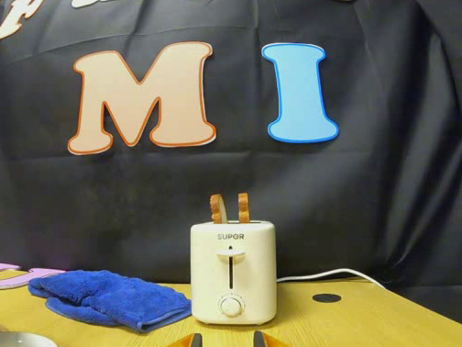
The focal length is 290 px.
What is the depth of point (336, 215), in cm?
66.2
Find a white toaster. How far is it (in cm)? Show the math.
Position in the image: (232, 246)
Endpoints: (191, 274), (276, 272)
Apparent size = √((276 − 191)² + (274 − 272)²) = 85 px
Physical size ≈ 13.1 cm
Distance from the camera = focal length × physical size / apparent size = 290 × 13.1 / 85 = 44.7 cm
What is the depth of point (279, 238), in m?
0.68
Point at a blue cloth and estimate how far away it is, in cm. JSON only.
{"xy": [97, 296], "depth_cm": 47.5}
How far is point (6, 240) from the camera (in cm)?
69.5
